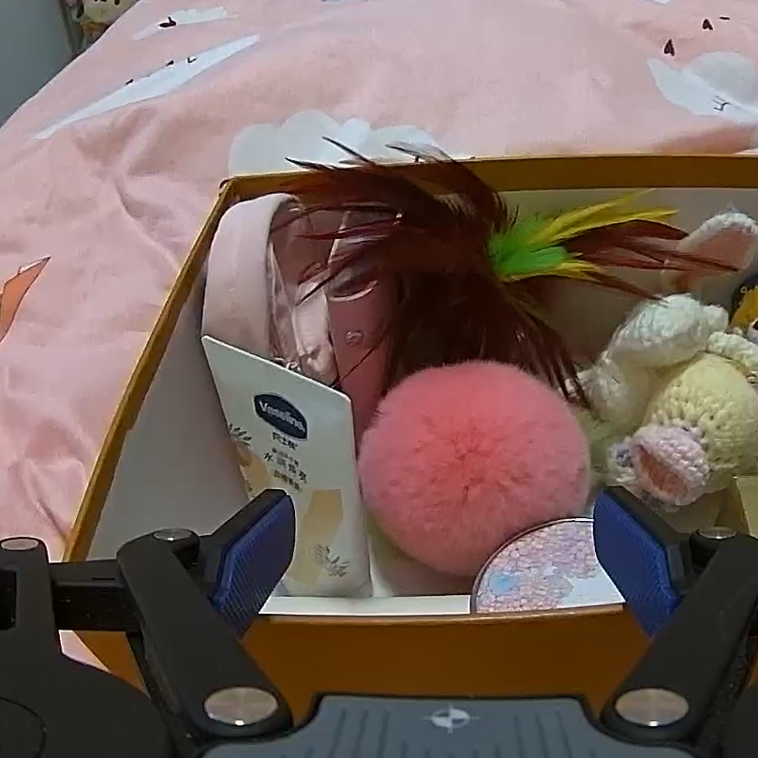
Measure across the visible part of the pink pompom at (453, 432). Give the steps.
True span ≈ 6.8 cm
Edge pixels: (418, 373), (516, 536)
Span in pixels = √((516 − 418)² + (536 − 373)²) = 190 px
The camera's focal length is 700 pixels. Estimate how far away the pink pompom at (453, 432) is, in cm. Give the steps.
Depth = focal length × true span / span in pixels = 700 × 6.8 / 190 = 25.1 cm
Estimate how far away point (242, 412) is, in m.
0.226
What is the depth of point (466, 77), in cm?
47.2
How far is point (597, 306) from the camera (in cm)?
29.1
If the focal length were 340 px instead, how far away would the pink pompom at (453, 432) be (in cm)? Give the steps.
Depth = focal length × true span / span in pixels = 340 × 6.8 / 190 = 12.2 cm
